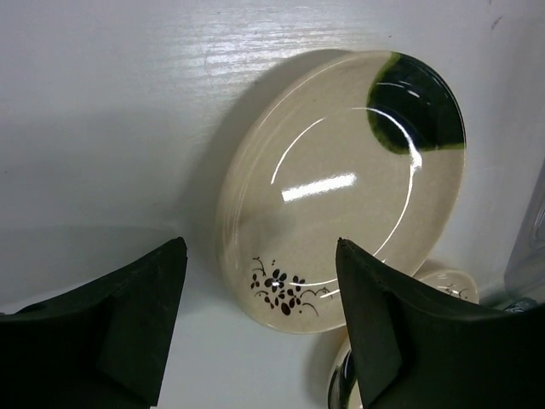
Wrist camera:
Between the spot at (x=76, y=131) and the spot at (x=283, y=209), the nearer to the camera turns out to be the spot at (x=76, y=131).
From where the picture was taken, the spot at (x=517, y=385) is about 4 centimetres away.
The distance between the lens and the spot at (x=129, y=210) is 13 centimetres.
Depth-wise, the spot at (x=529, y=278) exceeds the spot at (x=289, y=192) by 18 centimetres.
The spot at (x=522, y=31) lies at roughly 20 centimetres from the camera.
